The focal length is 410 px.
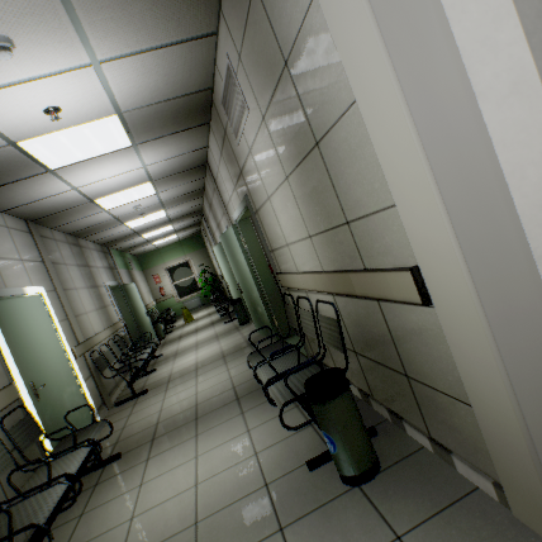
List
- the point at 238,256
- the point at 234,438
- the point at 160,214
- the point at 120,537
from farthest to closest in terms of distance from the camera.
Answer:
the point at 160,214
the point at 238,256
the point at 234,438
the point at 120,537

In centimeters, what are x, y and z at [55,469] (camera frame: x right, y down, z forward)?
(-174, 160, 346)

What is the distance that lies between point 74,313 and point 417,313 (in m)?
6.56

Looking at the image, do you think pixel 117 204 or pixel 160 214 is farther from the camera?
pixel 160 214

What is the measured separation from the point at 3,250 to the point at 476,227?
574 cm

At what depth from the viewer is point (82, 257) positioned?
917cm

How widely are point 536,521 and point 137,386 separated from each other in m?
7.16

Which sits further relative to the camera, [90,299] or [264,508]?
[90,299]

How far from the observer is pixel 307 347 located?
491cm

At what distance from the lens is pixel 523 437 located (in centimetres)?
147

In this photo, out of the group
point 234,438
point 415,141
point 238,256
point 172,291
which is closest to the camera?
point 415,141

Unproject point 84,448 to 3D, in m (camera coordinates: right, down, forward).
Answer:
(-1.62, 1.55, 3.71)

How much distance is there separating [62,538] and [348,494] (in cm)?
237

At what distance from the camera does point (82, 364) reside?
656 cm

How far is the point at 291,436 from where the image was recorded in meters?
3.35

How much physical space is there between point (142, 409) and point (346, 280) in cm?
459

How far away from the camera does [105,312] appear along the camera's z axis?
922cm

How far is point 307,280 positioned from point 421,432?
153cm

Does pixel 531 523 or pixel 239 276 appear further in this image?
pixel 239 276

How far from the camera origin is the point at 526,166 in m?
1.50

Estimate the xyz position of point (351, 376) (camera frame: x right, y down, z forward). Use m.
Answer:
(0.72, 0.93, 3.58)

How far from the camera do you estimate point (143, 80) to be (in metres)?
3.64

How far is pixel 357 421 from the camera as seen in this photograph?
2412mm
